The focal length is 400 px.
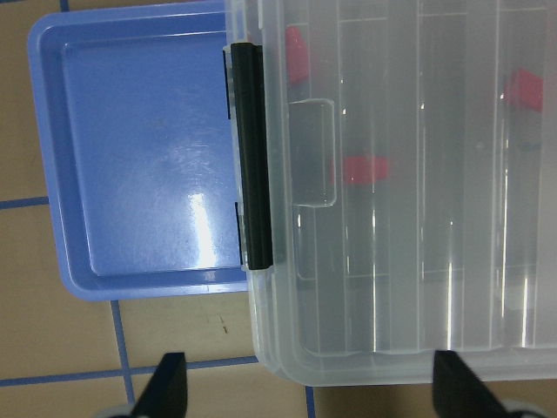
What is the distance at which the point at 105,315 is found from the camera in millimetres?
517

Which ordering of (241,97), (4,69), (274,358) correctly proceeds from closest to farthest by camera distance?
(241,97) → (274,358) → (4,69)

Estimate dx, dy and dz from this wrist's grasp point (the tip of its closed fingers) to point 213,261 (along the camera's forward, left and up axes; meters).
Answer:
(0.346, 0.098, -0.009)

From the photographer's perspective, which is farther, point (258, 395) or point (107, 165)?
point (258, 395)

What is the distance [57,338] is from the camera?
0.523 m

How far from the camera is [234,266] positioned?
0.507 metres

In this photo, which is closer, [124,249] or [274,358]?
[274,358]

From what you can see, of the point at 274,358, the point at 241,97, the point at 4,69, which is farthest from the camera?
the point at 4,69

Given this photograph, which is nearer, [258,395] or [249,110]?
[249,110]

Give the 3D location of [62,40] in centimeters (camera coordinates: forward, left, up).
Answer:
(45.8, 25.1, 19.2)

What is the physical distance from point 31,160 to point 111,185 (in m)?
0.101

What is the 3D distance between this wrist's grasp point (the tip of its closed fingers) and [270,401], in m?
0.423

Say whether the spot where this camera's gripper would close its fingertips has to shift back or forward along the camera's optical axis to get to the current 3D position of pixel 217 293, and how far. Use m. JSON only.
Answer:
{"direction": "forward", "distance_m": 0.329}

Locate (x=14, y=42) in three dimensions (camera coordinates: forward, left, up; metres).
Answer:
(0.468, 0.313, 0.195)

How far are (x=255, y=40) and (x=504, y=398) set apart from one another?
0.543m

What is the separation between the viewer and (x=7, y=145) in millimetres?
485

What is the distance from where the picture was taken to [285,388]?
53.0 centimetres

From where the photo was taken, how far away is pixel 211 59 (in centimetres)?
46.9

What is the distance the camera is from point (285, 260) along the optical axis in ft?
1.080

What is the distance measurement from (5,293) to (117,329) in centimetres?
15.1

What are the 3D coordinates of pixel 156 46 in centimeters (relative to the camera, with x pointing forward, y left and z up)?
(46.8, 14.7, 18.8)

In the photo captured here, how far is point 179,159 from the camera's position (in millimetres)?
487

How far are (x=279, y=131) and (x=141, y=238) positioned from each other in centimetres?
27.4

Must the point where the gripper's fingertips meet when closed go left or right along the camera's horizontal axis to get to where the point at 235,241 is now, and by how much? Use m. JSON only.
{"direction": "left", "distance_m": 0.070}

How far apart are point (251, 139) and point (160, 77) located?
0.732 ft

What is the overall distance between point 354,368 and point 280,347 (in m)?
0.064

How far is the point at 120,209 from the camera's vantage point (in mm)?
496
